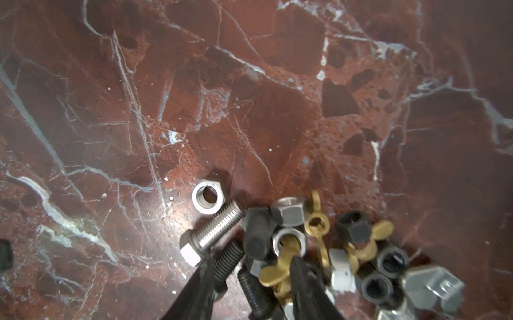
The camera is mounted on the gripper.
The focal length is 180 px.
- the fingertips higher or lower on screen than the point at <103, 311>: higher
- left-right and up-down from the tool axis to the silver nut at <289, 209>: right: 2.4 cm / up: 0.9 cm
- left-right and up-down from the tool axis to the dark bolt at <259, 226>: right: 0.4 cm / up: 0.1 cm
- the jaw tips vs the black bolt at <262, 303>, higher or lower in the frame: higher
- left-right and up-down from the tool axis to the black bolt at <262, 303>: right: 0.7 cm / down: 5.8 cm
